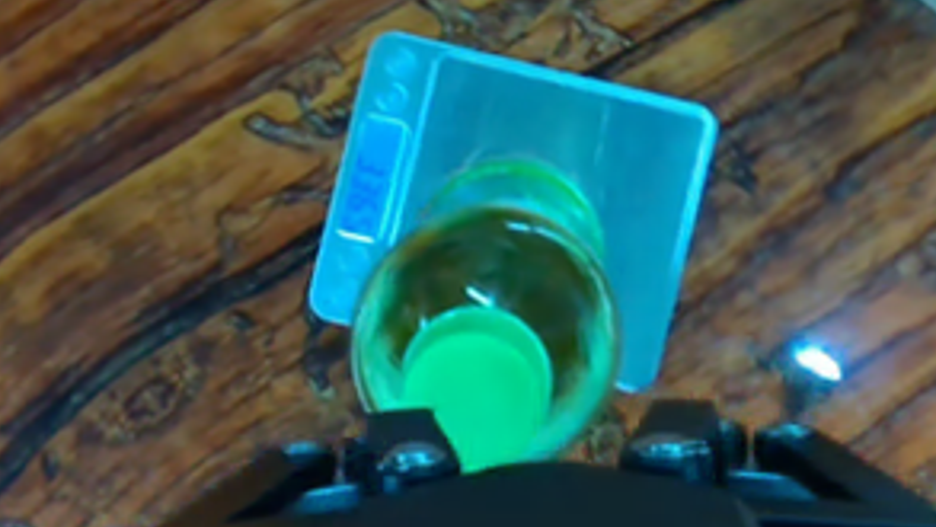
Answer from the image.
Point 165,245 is 0 in above the table.
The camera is 20 in above the table.
